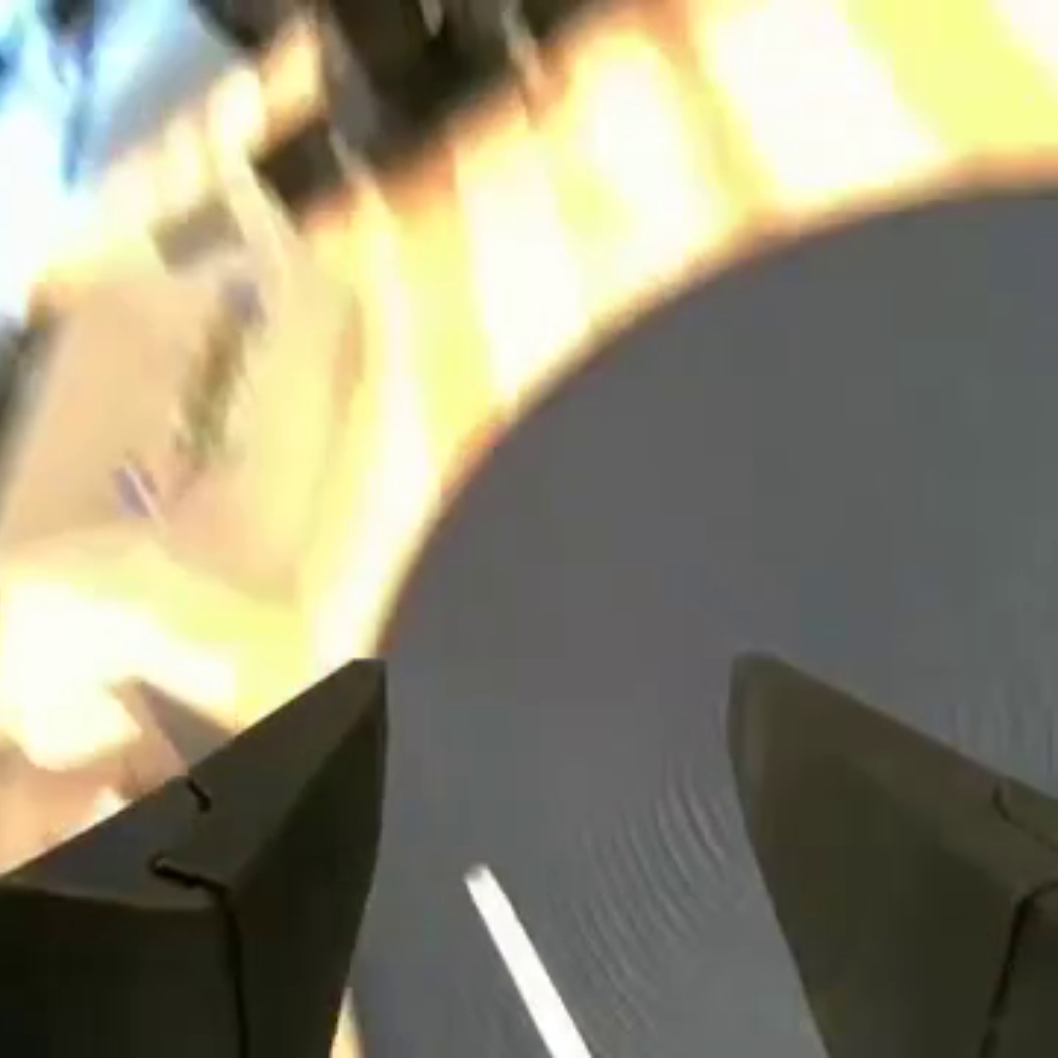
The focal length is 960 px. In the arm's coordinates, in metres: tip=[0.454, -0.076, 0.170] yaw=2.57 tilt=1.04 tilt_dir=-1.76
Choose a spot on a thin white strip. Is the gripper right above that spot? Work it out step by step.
Thin white strip: at (545, 1003)
Where the gripper would land: (901, 942)
Offset right in the image ≈ -0.101 m
Offset up in the image ≈ -0.006 m
Image right, in the arm's axes = (cos(yaw), sin(yaw)) = (cos(2.57), sin(2.57)) = (-0.841, 0.541)
Image up, in the arm's axes = (-sin(yaw), cos(yaw)) = (-0.541, -0.841)
Move = offset right × image right + offset up × image up = -0.101 × (-0.841, 0.541) + (-0.006) × (-0.541, -0.841) = (0.088, -0.050) m
Goal = tip + move = (0.454, -0.076) + (0.088, -0.050) = (0.542, -0.126) m
Length of the move = √(0.088² + (-0.050)²) = 0.101 m
Lined up (within 0.02 m)? 0.101 ≥ 0.02, so no
